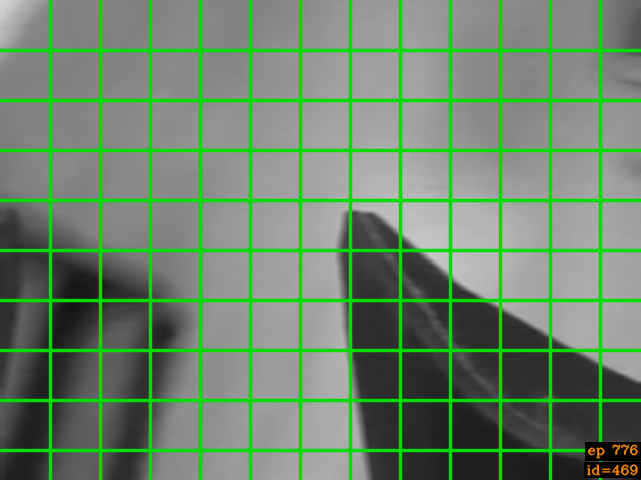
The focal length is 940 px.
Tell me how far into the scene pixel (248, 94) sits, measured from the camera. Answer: 46.0 cm, roughly.
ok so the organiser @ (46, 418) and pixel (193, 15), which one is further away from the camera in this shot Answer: Pixel (193, 15) is farther.
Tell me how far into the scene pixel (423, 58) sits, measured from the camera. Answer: Its depth is about 45.5 cm.
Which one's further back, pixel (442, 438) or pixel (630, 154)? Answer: Pixel (630, 154) is further away.
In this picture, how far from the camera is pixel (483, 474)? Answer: 7.7 cm.
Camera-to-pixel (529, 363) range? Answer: 9.1 cm or so.
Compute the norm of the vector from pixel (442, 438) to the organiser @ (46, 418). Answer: Roughly 30.4 cm in a straight line.
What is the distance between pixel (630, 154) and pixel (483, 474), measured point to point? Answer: Roughly 37.2 cm.
